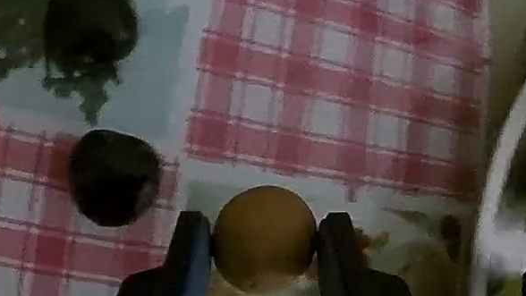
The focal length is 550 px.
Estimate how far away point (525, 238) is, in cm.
21.7
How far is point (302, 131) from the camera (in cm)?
18.6
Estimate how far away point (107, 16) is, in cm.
14.8
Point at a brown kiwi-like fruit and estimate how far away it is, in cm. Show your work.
Position in the image: (265, 229)
Edges: (264, 186), (264, 291)
Apparent span = 291 - 186 = 105 px
Physical span ≈ 2.4 cm
Distance from the camera = focal length * physical span / apparent span = 550 * 2.4 / 105 = 12.6 cm
